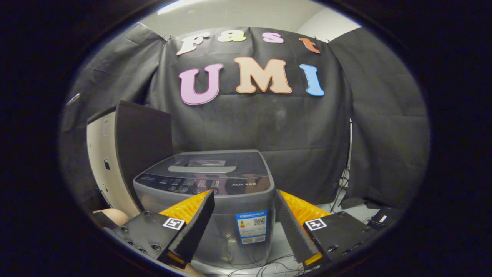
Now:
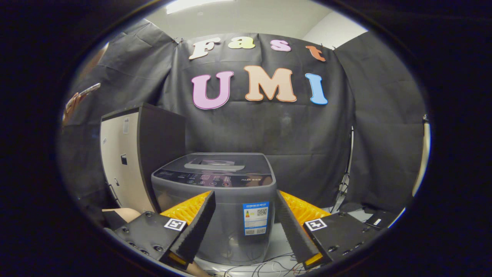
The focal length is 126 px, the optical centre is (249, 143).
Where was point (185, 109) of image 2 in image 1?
[173, 106]
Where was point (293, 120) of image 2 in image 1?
[289, 113]
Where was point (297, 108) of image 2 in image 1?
[293, 100]
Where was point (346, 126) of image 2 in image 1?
[345, 118]
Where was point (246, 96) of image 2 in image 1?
[238, 88]
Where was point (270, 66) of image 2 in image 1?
[262, 58]
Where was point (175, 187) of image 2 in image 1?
[157, 195]
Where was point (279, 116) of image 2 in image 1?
[274, 109]
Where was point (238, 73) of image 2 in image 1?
[228, 65]
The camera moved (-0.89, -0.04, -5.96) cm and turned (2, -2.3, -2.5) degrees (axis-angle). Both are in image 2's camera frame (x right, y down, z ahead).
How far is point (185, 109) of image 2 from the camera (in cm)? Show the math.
Match in image 1: (173, 106)
Lens distortion: too large to triangulate
Depth by eye ≈ 75.1 cm
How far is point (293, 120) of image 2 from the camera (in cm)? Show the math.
Match in image 1: (289, 113)
Lens distortion: too large to triangulate
Depth by eye ≈ 74.3 cm
